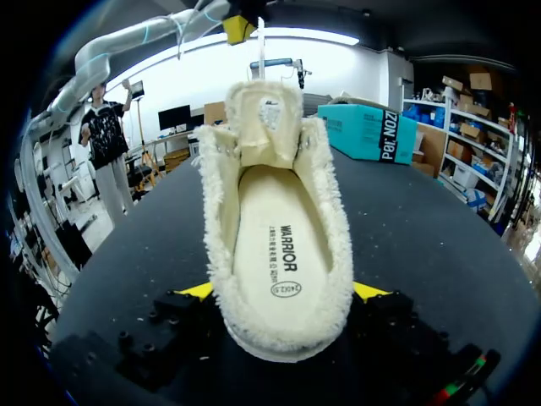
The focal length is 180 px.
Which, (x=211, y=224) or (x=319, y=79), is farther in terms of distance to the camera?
(x=319, y=79)

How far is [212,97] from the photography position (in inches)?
98.44

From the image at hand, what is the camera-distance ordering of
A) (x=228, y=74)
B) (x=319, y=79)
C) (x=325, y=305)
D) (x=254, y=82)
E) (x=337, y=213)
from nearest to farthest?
(x=325, y=305), (x=337, y=213), (x=254, y=82), (x=228, y=74), (x=319, y=79)

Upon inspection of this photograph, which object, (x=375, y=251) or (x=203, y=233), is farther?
(x=203, y=233)

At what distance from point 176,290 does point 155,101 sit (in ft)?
12.640

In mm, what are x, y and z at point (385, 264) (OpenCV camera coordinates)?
(91, 42, 134)

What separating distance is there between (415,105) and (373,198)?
375.7cm

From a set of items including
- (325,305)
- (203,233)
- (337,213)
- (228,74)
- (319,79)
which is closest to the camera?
(325,305)

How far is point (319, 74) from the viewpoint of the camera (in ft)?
8.294

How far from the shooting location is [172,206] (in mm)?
225

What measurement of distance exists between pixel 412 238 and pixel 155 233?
300 millimetres

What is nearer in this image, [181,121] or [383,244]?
[383,244]

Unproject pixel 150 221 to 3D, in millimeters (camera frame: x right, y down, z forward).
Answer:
(-180, 6, 195)

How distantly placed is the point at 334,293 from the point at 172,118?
133.20 inches

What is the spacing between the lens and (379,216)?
0.197 meters

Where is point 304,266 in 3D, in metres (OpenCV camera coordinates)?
(0.014, 0.030, 0.102)

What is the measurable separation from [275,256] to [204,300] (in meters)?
0.051

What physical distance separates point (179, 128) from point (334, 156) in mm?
3162

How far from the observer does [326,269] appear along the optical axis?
0.096 meters

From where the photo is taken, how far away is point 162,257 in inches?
5.59

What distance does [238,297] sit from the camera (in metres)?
0.071

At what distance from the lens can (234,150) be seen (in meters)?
0.139

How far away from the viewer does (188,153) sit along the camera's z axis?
8.025 feet
